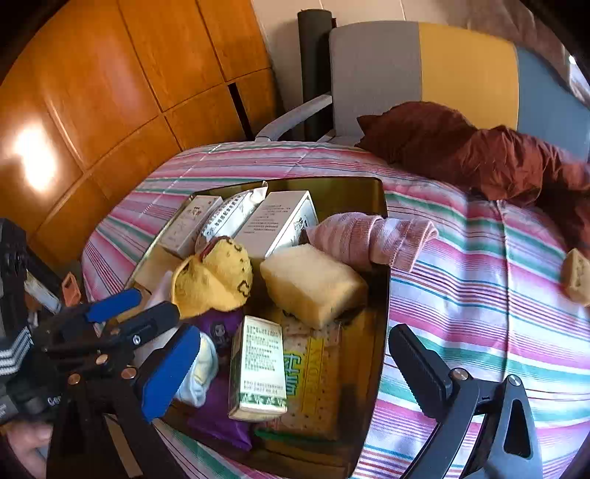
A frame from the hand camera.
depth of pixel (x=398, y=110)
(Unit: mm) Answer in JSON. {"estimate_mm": 317}
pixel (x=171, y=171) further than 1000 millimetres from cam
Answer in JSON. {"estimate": false}
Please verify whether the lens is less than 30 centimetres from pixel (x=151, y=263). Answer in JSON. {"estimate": true}
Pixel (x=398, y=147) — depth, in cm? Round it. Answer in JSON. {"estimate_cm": 29}
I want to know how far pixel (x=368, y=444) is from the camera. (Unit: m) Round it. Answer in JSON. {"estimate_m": 0.12}
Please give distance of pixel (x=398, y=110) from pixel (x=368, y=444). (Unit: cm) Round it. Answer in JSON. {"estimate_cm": 47}
